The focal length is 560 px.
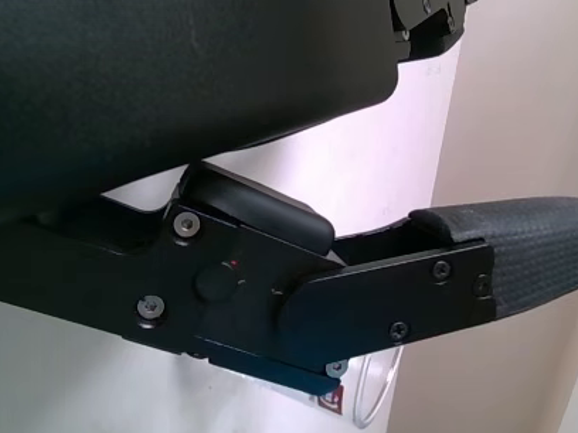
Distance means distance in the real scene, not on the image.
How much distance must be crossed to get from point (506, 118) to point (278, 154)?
0.523 meters

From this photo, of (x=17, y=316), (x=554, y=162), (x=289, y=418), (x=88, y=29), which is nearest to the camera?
(x=88, y=29)

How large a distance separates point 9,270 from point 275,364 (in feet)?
0.161

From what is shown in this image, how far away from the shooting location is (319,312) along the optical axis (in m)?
0.104

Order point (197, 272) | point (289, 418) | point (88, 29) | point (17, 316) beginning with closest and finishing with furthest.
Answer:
point (88, 29)
point (197, 272)
point (17, 316)
point (289, 418)

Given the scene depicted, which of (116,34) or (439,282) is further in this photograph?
(439,282)

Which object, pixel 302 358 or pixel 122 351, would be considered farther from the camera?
pixel 122 351

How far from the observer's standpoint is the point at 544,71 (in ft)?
2.194

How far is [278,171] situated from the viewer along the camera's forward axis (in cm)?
28.2

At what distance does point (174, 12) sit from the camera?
7.0 cm

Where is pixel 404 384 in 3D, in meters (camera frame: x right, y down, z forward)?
(0.187, 0.271, 0.885)

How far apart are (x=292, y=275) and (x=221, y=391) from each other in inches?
7.52

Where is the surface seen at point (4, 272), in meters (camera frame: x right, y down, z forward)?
(-0.045, 0.009, 0.093)

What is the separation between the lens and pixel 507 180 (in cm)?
72.5

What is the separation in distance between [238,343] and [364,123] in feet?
0.994

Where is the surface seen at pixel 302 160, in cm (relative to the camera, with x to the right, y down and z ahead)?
(0.8, -3.1, 30.6)

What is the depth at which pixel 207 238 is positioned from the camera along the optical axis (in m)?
0.100

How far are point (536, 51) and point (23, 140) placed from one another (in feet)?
2.355

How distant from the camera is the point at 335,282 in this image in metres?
0.103

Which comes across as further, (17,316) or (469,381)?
(469,381)

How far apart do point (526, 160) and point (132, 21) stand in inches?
28.46

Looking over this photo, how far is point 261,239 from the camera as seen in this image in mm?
102

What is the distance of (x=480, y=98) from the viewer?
70.9 centimetres
